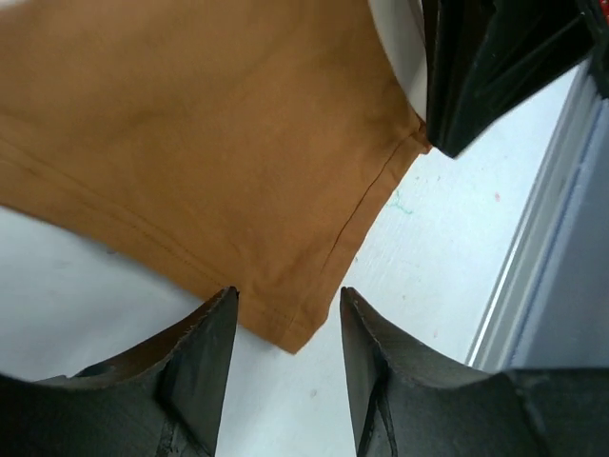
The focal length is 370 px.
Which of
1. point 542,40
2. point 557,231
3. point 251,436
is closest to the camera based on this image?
point 542,40

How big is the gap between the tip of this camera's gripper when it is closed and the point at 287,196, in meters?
0.058

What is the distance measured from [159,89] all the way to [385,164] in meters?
0.135

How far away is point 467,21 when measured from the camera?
155 millimetres

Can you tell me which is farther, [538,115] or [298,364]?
[538,115]

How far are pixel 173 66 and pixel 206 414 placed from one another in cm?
13.0

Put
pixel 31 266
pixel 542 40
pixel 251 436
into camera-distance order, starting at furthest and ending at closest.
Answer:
pixel 251 436 → pixel 542 40 → pixel 31 266

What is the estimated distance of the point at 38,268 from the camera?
0.135 m

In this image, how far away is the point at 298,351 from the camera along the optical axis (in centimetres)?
21.2

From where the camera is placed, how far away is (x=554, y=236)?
0.398 m

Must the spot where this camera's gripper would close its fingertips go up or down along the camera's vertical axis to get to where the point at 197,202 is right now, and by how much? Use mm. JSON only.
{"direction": "up", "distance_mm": 37}

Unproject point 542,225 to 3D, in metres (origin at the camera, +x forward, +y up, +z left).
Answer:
(0.378, 0.007, -0.239)

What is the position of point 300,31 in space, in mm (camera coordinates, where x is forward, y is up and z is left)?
(186, 101, 5)

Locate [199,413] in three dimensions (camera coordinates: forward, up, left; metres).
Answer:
(0.089, -0.044, 0.027)

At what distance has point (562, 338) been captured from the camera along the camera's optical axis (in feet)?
1.456

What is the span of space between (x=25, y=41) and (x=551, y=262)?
1.516ft

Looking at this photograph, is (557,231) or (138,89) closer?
(138,89)

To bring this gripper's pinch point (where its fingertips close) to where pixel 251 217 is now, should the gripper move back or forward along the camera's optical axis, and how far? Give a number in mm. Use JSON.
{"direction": "forward", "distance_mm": 29}

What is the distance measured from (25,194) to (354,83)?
0.166 meters

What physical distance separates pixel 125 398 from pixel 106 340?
4.60 inches

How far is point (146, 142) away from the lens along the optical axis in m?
0.149

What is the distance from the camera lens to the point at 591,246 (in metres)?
0.472

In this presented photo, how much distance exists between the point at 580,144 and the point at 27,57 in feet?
1.656

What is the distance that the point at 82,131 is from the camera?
136 mm

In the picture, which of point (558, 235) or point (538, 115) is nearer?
point (538, 115)

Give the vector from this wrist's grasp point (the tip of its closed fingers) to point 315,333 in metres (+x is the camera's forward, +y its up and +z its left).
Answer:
(0.070, -0.036, -0.011)

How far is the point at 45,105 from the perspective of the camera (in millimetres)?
128
